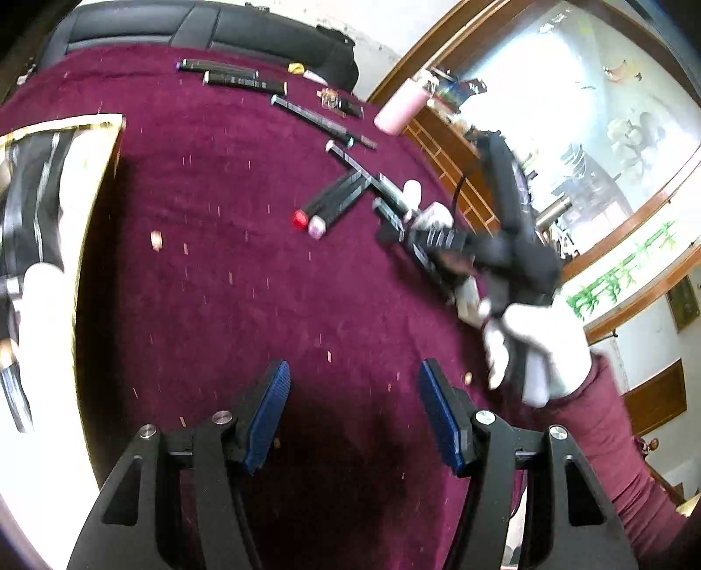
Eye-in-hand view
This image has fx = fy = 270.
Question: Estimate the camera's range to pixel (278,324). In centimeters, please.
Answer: Roughly 16.7 centimeters.

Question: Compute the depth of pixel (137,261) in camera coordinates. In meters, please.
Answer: Roughly 0.126 meters.

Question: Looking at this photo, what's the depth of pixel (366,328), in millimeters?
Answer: Roughly 208 millimeters.

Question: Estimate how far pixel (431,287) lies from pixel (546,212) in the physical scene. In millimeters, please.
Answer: Roughly 900 millimeters.

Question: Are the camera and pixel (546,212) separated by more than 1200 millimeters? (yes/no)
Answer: No.

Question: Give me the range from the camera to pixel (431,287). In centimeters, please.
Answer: Roughly 29.4 centimeters.

